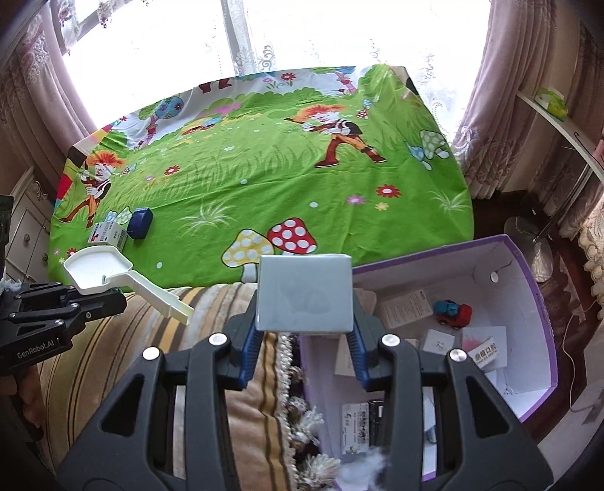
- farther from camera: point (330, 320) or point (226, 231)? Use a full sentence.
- Out of point (330, 320) and point (226, 231), the one further from the camera is point (226, 231).
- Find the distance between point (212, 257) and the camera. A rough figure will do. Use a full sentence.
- The scene depth at point (212, 257) is 11 in.
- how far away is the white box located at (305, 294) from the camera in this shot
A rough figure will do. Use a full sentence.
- The z-distance from the camera to the white box located at (305, 294) is 4 in.
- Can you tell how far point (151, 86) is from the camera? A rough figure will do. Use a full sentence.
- Point (151, 86) has a depth from the camera of 22 in.
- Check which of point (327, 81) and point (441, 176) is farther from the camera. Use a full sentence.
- Comparing point (327, 81) with point (441, 176), the object at greater depth is point (327, 81).
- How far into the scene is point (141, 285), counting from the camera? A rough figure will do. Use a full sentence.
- Point (141, 285) sits 5 in from the camera.
